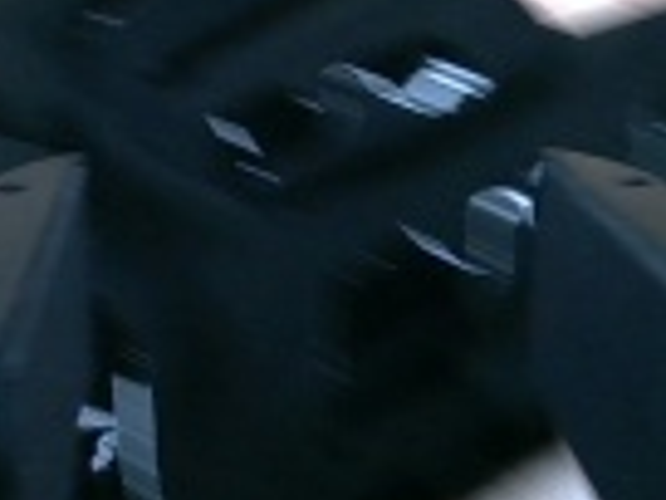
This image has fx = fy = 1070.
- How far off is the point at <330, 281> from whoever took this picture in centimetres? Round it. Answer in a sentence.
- The z-distance from the camera to the point at <330, 281> is 12cm.
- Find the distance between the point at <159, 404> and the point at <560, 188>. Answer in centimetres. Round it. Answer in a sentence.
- The point at <560, 188> lies at a distance from the point at <159, 404> of about 5cm.
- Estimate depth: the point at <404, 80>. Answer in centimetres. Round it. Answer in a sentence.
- The point at <404, 80> appears at a camera distance of 13cm.
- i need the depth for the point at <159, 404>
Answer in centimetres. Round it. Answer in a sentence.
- The point at <159, 404> is at a depth of 12cm.
